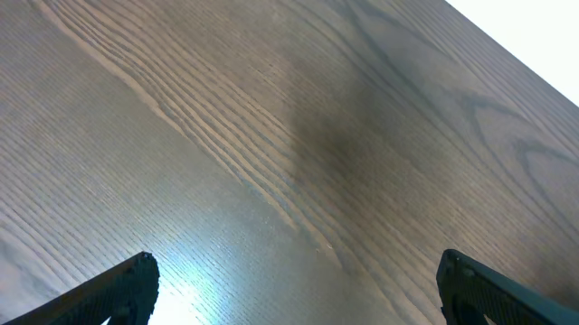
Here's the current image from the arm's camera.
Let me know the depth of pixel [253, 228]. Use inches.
roughly 12.1 inches
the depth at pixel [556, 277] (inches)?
roughly 13.1 inches
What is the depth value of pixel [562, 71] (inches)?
roughly 15.0 inches
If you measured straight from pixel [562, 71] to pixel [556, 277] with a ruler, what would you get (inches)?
roughly 10.3 inches
